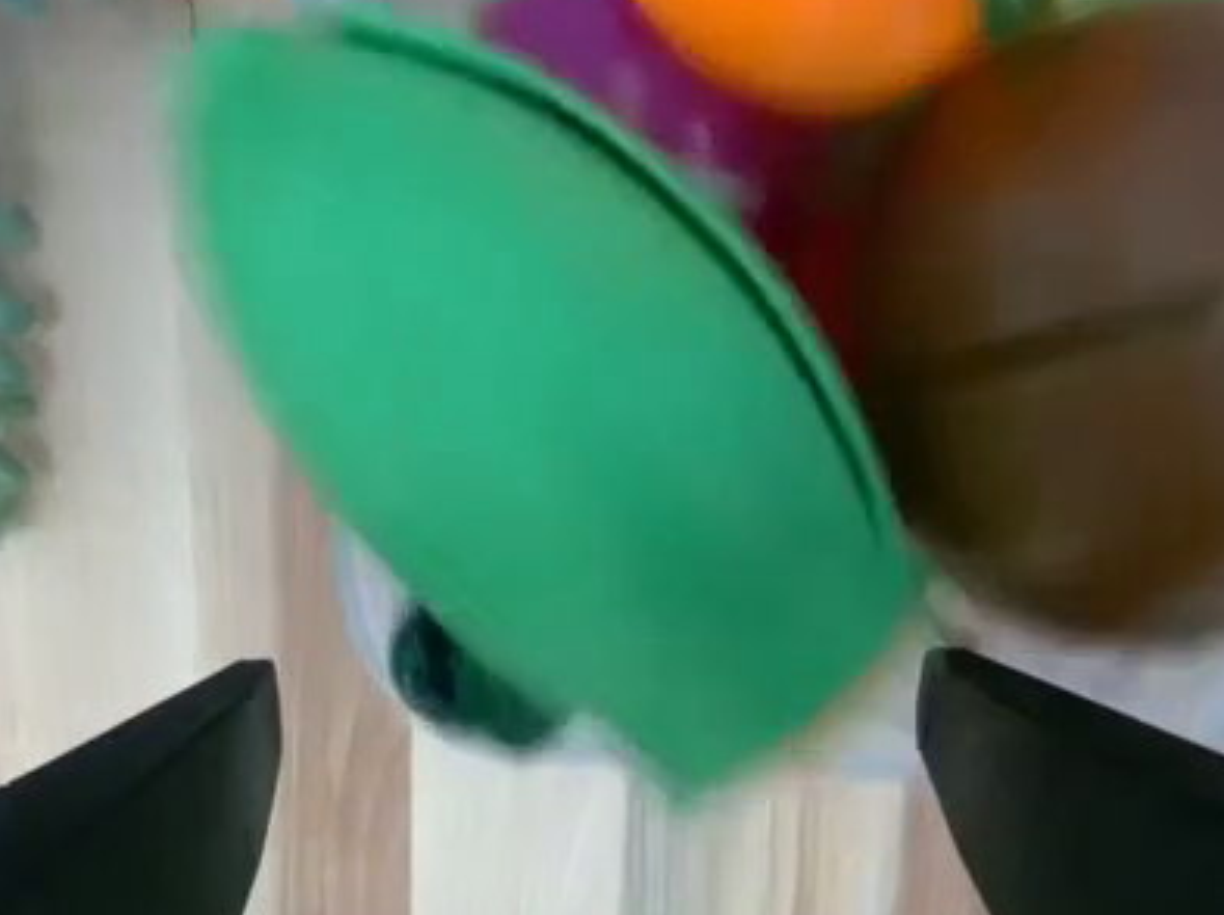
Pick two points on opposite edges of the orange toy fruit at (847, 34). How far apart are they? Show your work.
Real size ≈ 2.9 cm
Edges: (668, 34), (979, 34)
Size in the image = 979 − 668 = 311 px
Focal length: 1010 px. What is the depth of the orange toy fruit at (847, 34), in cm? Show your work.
Distance from the camera = focal length × real size / size in the image = 1010 × 2.9 / 311 = 9.4 cm
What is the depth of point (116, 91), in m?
0.175
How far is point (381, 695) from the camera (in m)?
0.201
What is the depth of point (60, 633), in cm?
20.8
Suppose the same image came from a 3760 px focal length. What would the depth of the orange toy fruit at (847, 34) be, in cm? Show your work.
Distance from the camera = focal length × real size / size in the image = 3760 × 2.9 / 311 = 35.1 cm
